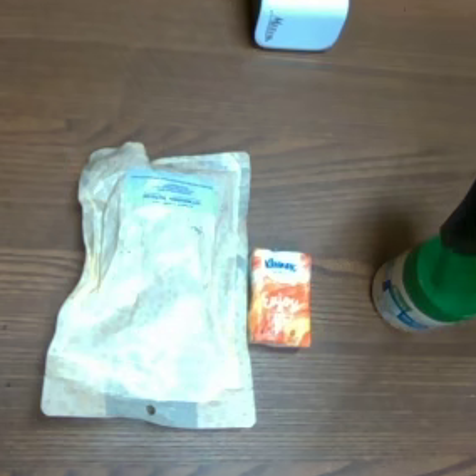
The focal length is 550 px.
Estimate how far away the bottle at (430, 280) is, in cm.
40.2
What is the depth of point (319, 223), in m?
0.50
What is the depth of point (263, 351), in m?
0.45
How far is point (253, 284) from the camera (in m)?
0.44
